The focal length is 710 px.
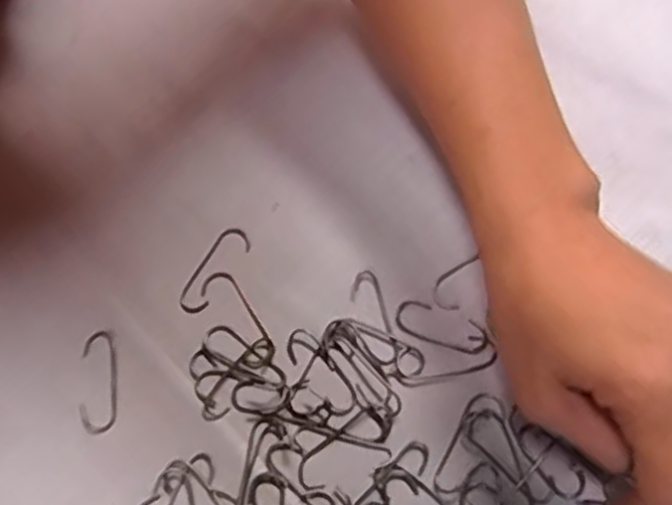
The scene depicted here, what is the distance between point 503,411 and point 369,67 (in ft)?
0.572

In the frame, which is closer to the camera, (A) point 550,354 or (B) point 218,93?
(A) point 550,354

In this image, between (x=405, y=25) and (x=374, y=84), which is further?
(x=374, y=84)

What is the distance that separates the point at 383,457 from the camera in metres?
0.289

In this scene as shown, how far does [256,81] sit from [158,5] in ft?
0.235

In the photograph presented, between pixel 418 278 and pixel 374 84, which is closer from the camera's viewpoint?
pixel 418 278

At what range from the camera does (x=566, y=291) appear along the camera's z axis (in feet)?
0.788

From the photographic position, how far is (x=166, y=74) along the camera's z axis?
1.159 ft

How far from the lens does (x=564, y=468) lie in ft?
0.933

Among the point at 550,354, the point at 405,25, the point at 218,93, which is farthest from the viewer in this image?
the point at 218,93

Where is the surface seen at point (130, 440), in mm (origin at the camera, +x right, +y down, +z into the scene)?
(-85, 78, 294)

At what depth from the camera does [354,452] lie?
290 millimetres

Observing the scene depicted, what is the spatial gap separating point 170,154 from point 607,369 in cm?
21.6

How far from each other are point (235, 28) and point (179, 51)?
0.100ft

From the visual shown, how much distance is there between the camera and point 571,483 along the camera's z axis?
11.10 inches

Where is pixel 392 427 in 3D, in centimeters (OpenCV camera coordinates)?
(2.3, 7.2, 29.2)

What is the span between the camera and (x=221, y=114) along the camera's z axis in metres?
0.343

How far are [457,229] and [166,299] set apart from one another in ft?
0.435

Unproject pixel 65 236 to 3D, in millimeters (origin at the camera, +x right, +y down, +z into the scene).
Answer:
(-124, -7, 327)

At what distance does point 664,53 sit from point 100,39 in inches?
11.11

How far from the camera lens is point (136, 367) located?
305 mm

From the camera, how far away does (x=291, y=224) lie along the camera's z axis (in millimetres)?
326

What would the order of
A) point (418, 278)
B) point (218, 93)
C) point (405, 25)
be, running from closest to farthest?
point (405, 25) < point (418, 278) < point (218, 93)
